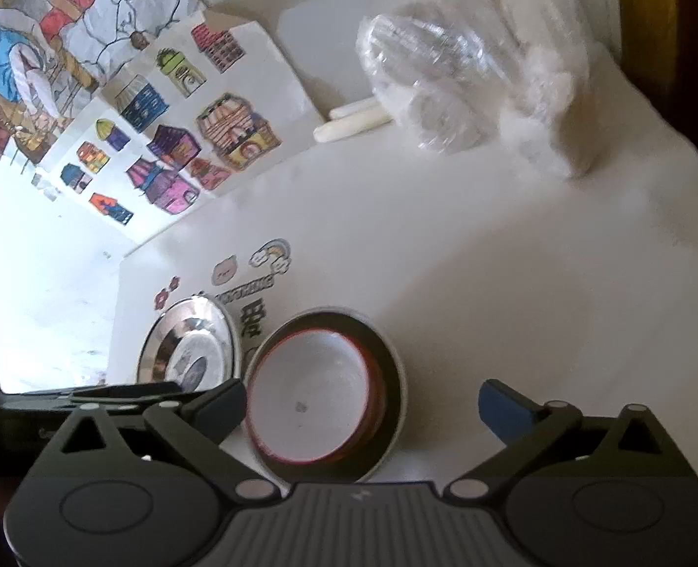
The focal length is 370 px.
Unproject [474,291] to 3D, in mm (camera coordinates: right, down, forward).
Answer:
(93, 6, 260)

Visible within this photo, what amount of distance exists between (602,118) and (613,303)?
185mm

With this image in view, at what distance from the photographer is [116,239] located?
1.758 feet

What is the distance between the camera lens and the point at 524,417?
0.300 ft

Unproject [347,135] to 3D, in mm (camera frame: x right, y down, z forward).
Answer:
(-3, -171, 399)

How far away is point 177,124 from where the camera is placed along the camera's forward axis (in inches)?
14.95

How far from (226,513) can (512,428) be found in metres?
0.088

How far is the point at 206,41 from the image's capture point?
29.5 centimetres

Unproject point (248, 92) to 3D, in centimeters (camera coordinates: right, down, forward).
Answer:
(-11.5, -21.6, 36.1)

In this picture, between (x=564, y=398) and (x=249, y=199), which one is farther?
(x=249, y=199)

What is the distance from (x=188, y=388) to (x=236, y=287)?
12.3cm

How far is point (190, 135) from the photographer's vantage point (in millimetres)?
398

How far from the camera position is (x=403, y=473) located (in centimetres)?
22.6

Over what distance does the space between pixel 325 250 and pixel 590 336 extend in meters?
0.244

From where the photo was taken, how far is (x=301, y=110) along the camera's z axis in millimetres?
388

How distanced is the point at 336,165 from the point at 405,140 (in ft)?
0.269

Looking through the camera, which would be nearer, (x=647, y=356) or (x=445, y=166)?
(x=647, y=356)

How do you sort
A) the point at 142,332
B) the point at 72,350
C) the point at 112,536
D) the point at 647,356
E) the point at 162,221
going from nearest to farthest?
1. the point at 112,536
2. the point at 647,356
3. the point at 142,332
4. the point at 162,221
5. the point at 72,350

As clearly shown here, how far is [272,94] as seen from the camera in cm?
36.7

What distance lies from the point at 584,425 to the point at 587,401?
15.2 cm

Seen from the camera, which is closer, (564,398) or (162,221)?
(564,398)

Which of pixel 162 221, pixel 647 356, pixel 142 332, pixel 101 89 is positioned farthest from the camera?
pixel 162 221

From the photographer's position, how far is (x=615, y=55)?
10.36 inches
